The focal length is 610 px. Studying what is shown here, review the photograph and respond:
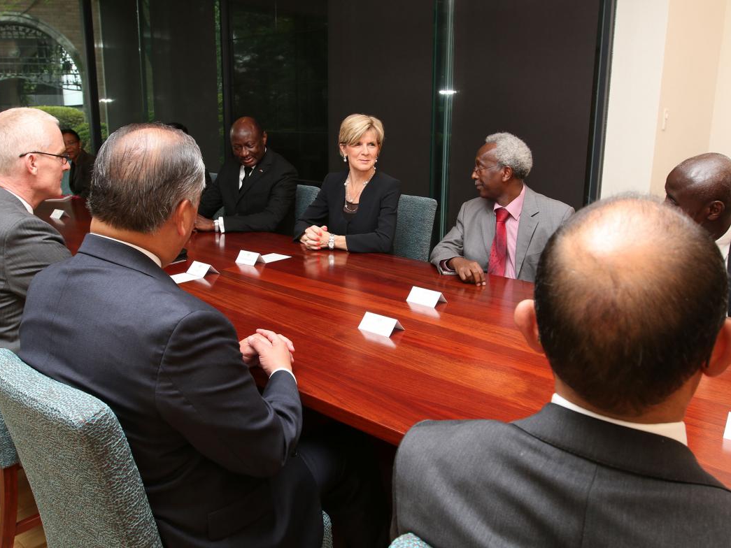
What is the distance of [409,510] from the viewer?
82 cm

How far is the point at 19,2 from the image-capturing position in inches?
269

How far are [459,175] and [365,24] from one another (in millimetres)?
1562

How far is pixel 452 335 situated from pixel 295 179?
2.82 m

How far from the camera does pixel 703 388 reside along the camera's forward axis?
1543 millimetres

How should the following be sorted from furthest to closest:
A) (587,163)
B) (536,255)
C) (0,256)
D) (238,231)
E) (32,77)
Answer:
(32,77)
(587,163)
(238,231)
(536,255)
(0,256)

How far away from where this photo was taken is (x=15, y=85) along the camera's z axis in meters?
6.85

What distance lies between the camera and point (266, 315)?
220cm

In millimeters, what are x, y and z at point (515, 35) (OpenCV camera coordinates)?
(1117, -1781, 4580)

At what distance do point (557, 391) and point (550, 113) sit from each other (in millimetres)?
4160

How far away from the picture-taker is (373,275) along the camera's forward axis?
2791 millimetres

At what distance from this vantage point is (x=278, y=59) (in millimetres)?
6001

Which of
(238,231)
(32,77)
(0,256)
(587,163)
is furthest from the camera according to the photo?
(32,77)

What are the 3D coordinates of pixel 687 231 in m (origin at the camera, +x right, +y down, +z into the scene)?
(0.36, -0.05, 0.70)

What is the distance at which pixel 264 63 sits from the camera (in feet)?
20.2

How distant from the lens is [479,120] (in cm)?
482

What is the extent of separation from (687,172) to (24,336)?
2.18 m

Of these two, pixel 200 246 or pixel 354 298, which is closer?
pixel 354 298

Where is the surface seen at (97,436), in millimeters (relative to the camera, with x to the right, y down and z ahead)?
(-466, 283, 1046)

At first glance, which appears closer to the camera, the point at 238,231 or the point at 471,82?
the point at 238,231

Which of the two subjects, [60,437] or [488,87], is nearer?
[60,437]

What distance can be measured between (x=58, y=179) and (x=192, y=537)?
6.04 ft

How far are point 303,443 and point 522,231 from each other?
5.69 feet
